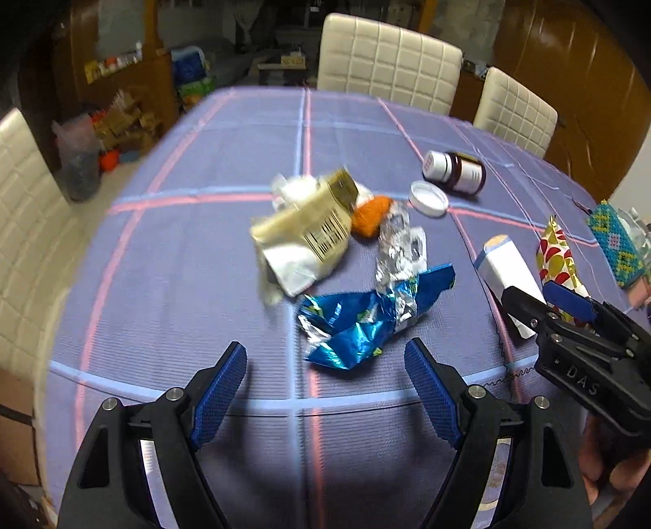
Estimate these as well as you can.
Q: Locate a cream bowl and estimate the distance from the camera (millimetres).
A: Cream bowl not found
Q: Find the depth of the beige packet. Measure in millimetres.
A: 140
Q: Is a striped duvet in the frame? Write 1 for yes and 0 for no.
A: 0
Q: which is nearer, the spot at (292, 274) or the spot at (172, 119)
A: spot at (292, 274)
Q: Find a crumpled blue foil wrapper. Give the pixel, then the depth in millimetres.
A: (358, 322), 121 mm
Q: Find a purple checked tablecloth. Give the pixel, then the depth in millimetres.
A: (183, 265), 155 mm
